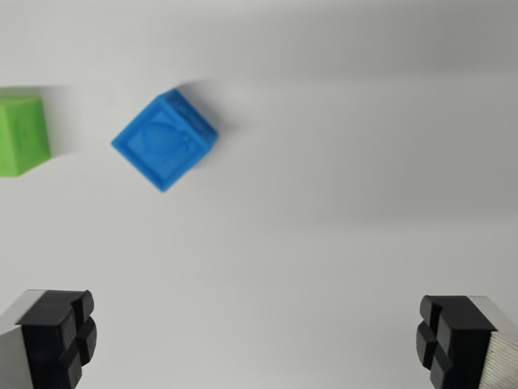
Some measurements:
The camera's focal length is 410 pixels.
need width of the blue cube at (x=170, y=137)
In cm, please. 6.9
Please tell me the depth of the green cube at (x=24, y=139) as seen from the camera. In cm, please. 32.6
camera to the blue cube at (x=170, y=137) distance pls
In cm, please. 30.7
